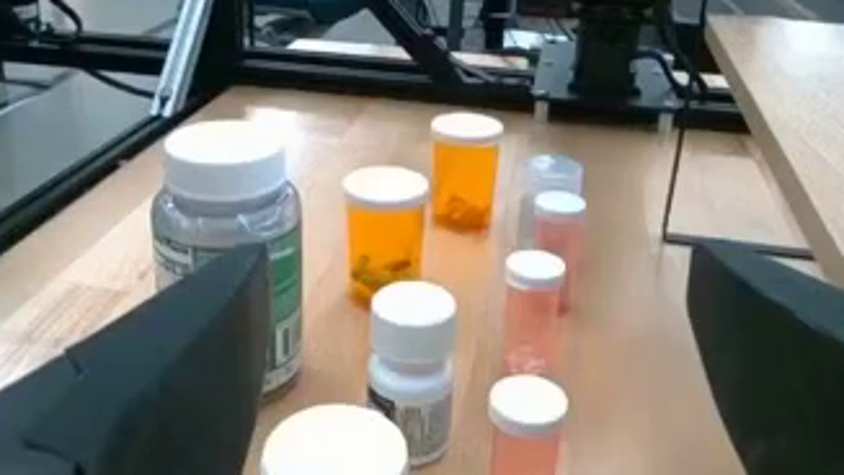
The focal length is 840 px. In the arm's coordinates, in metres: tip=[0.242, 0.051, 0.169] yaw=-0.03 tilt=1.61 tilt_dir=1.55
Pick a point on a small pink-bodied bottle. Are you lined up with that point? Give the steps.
Small pink-bodied bottle: pixel (527, 398)
Where the gripper would land if it went straight down: below the image
Error right in the image ≈ 0.029 m
Error up in the image ≈ 0.137 m
Image right, in the arm's axes = (cos(yaw), sin(yaw)) = (cos(-0.03), sin(-0.03)) = (1.000, -0.030)
Image up, in the arm's axes = (-sin(yaw), cos(yaw)) = (0.030, 1.000)
Move = error right × image right + error up × image up = 0.029 × (1.000, -0.030) + 0.137 × (0.030, 1.000) = (0.033, 0.136) m
Goal = tip + move = (0.242, 0.051) + (0.033, 0.136) = (0.275, 0.187) m
Distance to move = √(0.033² + 0.136²) = 0.140 m
Lined up (within 0.02 m)? 0.140 ≥ 0.02, so no
